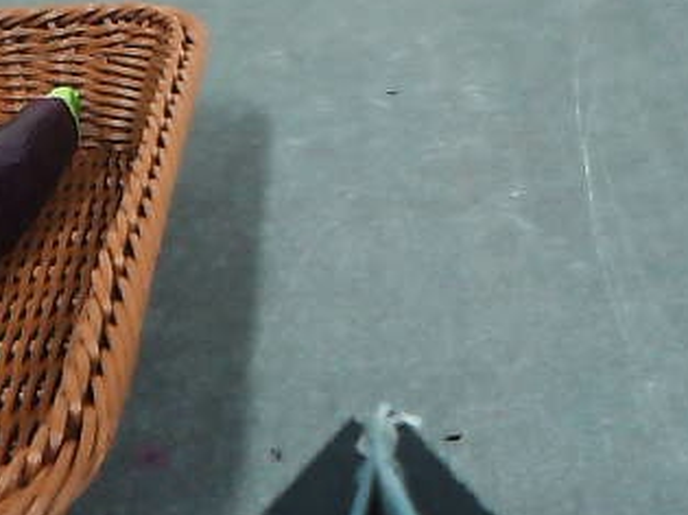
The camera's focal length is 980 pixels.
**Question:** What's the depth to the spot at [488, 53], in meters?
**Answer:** About 0.529m.

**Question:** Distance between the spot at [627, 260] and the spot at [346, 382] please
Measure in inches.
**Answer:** About 4.8in.

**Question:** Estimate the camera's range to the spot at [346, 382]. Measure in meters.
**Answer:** About 0.316m.

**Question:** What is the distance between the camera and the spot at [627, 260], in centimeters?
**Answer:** About 36.5cm.

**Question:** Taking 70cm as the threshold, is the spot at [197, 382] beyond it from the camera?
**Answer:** No.

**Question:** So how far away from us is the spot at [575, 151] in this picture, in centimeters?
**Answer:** About 43.5cm.

